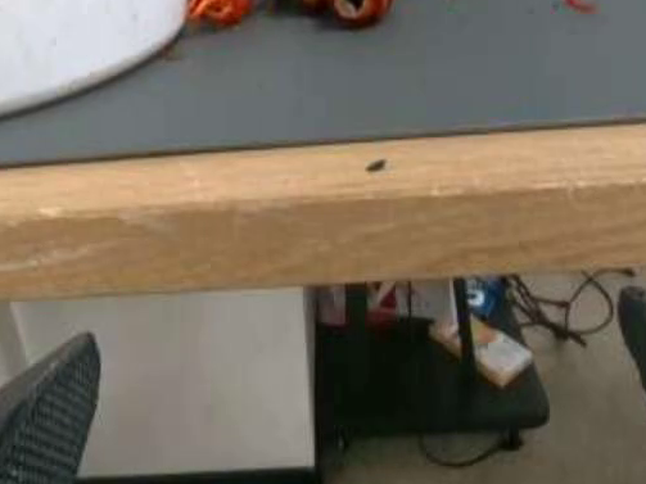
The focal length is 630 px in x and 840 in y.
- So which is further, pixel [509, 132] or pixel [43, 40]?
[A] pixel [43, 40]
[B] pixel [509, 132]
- A
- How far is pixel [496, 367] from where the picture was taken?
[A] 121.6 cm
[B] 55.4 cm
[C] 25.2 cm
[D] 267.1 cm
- A
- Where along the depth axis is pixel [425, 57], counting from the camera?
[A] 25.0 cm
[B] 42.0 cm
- A
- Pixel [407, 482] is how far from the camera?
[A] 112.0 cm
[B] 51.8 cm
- A
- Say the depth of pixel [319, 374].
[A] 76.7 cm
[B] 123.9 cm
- B
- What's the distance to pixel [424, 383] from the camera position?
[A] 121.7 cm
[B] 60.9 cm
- A
